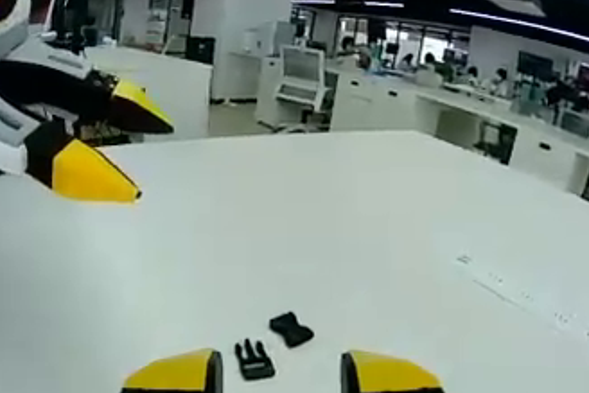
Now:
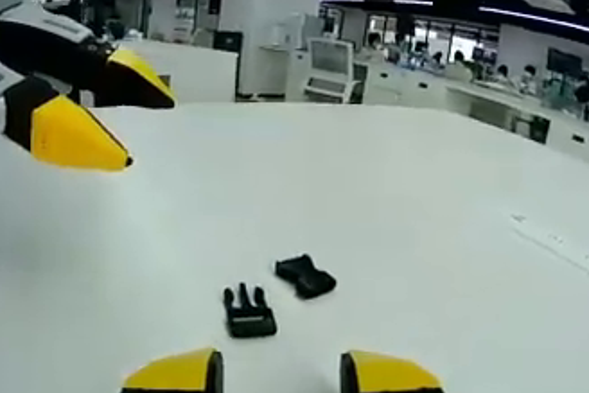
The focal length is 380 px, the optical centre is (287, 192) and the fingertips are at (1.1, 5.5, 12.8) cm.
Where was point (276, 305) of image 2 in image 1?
[272, 354]
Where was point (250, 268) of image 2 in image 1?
[245, 318]
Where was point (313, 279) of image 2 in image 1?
[297, 332]
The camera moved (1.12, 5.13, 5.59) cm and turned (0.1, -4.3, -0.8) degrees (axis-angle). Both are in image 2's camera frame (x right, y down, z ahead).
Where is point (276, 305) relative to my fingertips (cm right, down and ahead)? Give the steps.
Same point in image 1: (272, 354)
Lens distortion: too large to triangulate
Estimated depth ≈ 17.1 cm
Right of the camera ≈ -0.5 cm
Down from the camera ≈ 5.3 cm
From the fingertips = (right, down, depth) − fingertips = (-0.5, 5.3, 17.1) − (1.1, 5.5, 12.8) = (-1.6, -0.2, 4.3) cm
Between the fingers? no
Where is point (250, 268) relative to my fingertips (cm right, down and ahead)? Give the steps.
Same point in image 1: (245, 318)
Lens distortion: too large to triangulate
Estimated depth ≈ 19.8 cm
Right of the camera = (x − centre x) × depth / focal length = (250 − 287) × 19.8 / 380 = -1.9 cm
Down from the camera = (y − centre y) × depth / focal length = (268 − 192) × 19.8 / 380 = 4.0 cm
From the fingertips = (right, down, depth) − fingertips = (-1.9, 4.0, 19.8) − (1.1, 5.5, 12.8) = (-3.0, -1.5, 7.0) cm
Between the fingers? no
